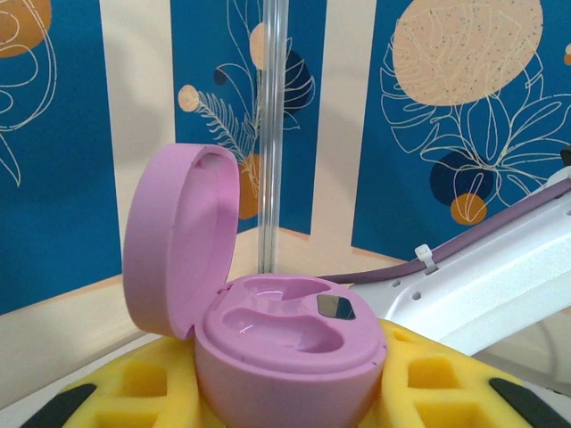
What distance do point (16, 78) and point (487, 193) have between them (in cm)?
75.0

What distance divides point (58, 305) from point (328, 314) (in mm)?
604

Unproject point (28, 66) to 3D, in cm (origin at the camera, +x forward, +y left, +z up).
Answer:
(45.6, 33.8, 19.3)

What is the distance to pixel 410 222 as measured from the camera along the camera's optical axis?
0.723m

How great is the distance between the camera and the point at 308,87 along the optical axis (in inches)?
31.65

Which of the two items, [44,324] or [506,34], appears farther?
[506,34]

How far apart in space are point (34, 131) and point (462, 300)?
21.61 inches

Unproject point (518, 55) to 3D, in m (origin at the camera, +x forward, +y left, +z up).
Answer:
(0.572, -0.384, 0.260)

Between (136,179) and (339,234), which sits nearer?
(136,179)

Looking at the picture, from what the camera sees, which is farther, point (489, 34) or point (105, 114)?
point (489, 34)

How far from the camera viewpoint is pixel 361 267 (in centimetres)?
80.9

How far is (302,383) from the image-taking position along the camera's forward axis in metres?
0.055

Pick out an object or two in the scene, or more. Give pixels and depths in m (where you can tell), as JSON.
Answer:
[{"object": "case lid", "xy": [178, 241]}, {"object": "pink charging case", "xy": [290, 352], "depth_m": 0.059}]

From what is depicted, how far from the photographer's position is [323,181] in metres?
0.827

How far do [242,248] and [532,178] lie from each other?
0.624m

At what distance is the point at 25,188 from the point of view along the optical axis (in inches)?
18.86

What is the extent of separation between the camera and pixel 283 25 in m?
0.803

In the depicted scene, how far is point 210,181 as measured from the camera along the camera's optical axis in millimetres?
91
